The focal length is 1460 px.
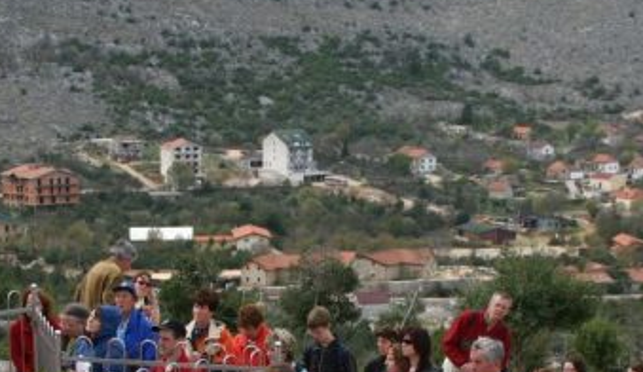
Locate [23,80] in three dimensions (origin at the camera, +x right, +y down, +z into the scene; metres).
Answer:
(-13.91, -4.90, 68.84)

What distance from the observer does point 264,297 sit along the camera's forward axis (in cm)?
3902

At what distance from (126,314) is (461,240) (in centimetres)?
4874

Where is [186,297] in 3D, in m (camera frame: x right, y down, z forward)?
(-2.48, 2.05, 26.93)

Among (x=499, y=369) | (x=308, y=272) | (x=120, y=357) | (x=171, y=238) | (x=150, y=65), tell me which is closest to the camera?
(x=499, y=369)

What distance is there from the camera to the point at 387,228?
5850 cm

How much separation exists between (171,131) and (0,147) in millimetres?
11431

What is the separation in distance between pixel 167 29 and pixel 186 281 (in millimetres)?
53237

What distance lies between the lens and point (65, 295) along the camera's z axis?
1361 inches

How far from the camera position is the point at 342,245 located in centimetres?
5406

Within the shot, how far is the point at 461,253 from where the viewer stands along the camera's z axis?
54.8 m

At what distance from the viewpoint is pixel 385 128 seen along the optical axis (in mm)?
77080

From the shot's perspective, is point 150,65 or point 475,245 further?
point 150,65

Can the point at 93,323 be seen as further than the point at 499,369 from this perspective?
Yes

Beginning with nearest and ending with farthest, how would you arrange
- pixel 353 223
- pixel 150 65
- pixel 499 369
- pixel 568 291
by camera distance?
pixel 499 369 → pixel 568 291 → pixel 353 223 → pixel 150 65

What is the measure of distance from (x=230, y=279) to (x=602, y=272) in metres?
15.4

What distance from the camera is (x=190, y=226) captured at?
54.6 metres

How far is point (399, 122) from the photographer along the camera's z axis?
79.3 metres

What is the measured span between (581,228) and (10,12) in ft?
102

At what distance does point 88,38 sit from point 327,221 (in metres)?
21.8

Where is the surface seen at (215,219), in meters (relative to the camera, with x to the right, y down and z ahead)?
(-4.15, 1.30, 57.23)

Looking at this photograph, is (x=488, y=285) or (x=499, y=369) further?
(x=488, y=285)

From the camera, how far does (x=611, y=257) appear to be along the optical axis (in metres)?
55.6
